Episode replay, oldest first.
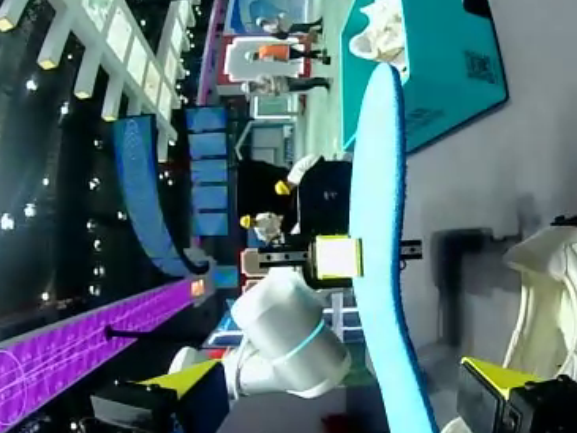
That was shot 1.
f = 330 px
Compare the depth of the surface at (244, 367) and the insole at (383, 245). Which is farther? the surface at (244, 367)
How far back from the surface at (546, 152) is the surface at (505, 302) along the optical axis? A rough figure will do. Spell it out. seven centimetres
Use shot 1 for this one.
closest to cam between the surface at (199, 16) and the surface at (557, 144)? the surface at (557, 144)
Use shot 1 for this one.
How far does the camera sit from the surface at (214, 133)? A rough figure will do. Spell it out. seven hundred fifty-four centimetres
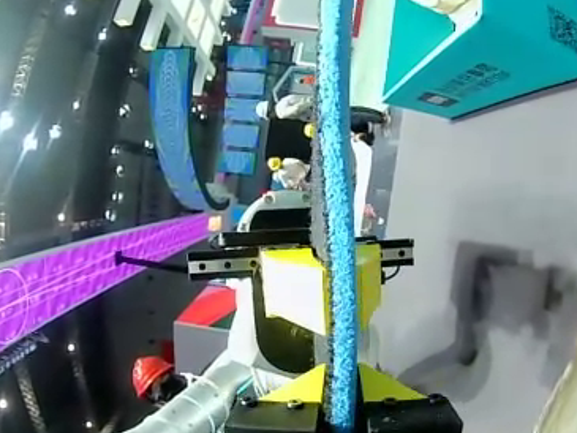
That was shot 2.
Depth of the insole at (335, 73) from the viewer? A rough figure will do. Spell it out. seven centimetres
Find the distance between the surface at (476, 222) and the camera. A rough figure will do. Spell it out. forty-four centimetres
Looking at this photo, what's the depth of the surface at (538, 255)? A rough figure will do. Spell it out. twenty-nine centimetres
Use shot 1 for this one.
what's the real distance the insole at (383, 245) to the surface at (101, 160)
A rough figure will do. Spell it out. seven hundred sixty centimetres
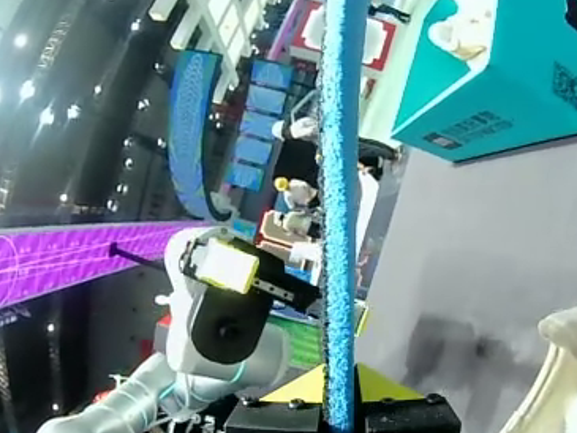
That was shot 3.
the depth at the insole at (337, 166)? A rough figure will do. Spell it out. seven centimetres
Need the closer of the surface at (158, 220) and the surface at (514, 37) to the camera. the surface at (514, 37)
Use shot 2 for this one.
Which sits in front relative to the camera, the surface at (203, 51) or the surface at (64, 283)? the surface at (64, 283)
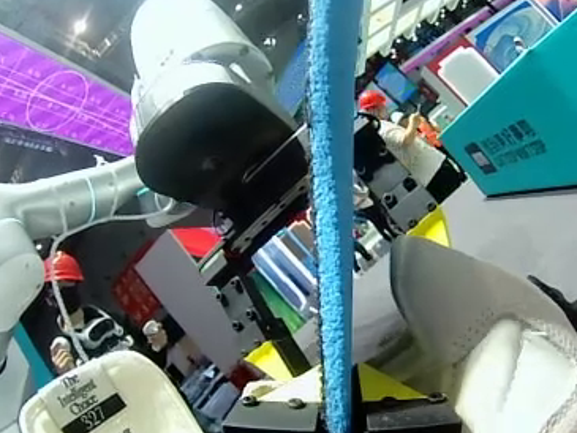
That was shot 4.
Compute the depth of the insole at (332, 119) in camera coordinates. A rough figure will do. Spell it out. six centimetres
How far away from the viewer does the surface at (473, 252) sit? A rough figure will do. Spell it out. thirty-eight centimetres
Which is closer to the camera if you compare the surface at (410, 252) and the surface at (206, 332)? the surface at (410, 252)
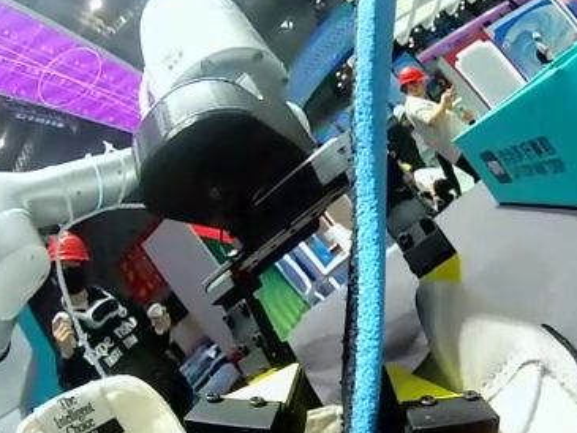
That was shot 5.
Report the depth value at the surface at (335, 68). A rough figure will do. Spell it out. six hundred eighty-nine centimetres
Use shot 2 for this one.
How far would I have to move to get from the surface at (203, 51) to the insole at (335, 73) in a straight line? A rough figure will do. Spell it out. eight hundred sixty-eight centimetres
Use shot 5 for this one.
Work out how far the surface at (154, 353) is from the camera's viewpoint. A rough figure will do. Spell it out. one hundred twenty-four centimetres
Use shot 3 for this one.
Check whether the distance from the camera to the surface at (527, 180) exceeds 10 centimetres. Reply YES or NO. YES
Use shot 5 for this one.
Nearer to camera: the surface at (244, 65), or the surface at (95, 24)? the surface at (244, 65)
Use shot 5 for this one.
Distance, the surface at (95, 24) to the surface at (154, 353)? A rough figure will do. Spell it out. five hundred seventy-five centimetres
